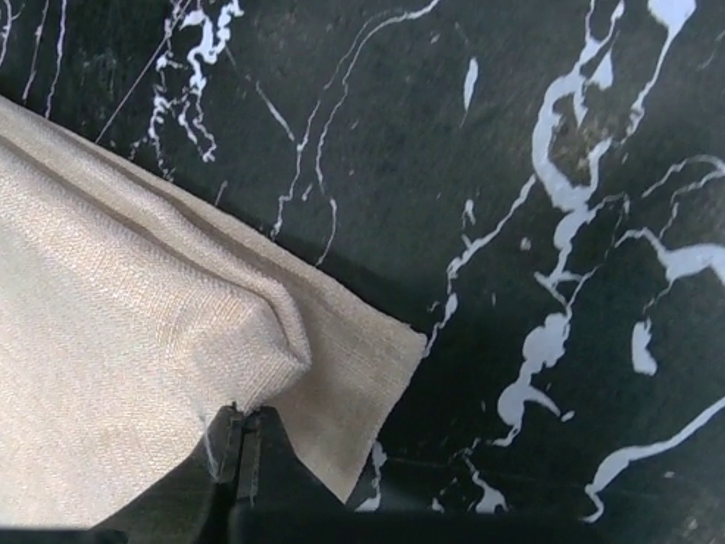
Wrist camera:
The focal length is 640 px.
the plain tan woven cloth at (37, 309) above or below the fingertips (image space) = above
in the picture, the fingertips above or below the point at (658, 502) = above
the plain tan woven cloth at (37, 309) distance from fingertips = 10.8 cm
